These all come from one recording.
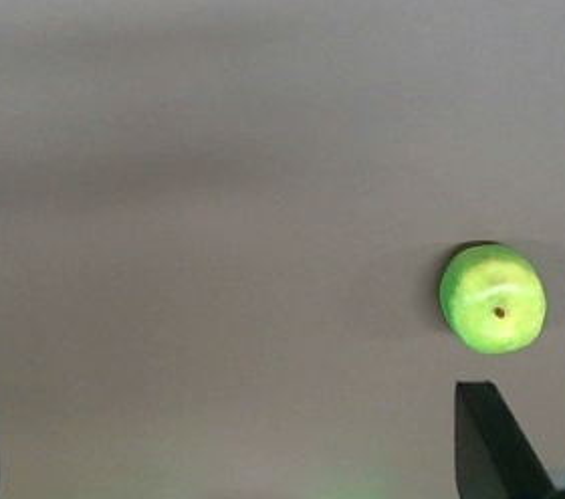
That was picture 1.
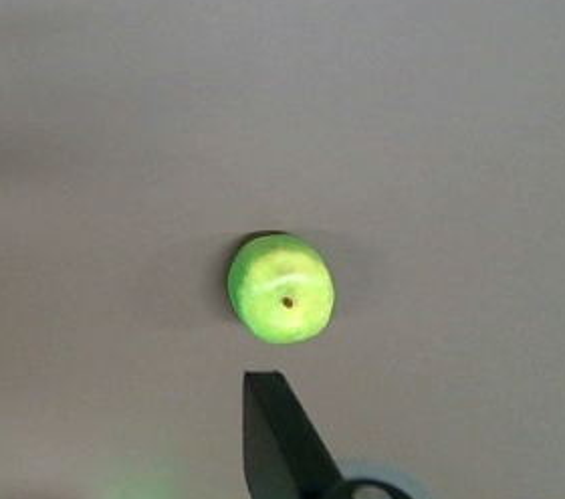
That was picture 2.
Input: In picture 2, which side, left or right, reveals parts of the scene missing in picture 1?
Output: Right.
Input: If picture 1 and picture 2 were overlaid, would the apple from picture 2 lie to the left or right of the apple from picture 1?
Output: Left.
